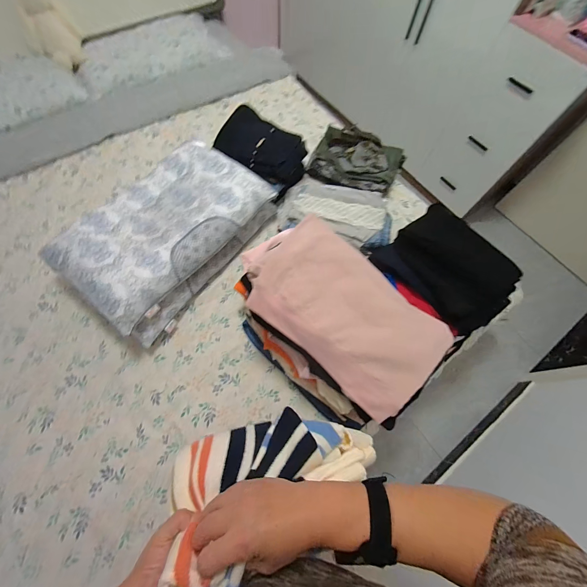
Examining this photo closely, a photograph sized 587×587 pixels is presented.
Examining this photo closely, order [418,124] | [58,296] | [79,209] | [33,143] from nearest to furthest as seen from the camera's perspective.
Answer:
[58,296], [79,209], [33,143], [418,124]

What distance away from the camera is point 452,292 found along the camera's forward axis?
2.455ft

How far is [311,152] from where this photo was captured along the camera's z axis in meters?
1.254

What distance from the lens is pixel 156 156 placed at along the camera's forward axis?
119.0cm

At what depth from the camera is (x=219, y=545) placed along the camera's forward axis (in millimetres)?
268

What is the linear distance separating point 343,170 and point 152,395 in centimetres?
104.4

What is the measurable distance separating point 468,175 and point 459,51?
559mm

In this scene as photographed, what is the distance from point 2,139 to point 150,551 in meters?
1.648

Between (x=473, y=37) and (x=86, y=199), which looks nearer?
(x=86, y=199)

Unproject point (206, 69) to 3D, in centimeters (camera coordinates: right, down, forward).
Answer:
(-44.6, -115.2, 139.8)

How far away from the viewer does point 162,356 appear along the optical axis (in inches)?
33.93

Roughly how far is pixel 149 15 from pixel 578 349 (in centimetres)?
290.3

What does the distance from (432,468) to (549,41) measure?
5.770ft

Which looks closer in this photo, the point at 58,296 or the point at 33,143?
the point at 58,296

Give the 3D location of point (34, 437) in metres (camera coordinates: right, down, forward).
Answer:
(-0.724, 0.401, 0.759)

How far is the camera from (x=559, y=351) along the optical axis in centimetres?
144.6

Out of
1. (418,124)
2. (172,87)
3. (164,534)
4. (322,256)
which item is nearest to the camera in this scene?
(164,534)

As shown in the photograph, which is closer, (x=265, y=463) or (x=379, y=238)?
(x=265, y=463)

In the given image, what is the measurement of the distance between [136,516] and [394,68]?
7.240 ft

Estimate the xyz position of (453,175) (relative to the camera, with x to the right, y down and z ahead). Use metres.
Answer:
(0.915, -0.674, 1.557)

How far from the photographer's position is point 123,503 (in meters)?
0.698

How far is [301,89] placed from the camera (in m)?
1.389

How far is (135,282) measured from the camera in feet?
2.455
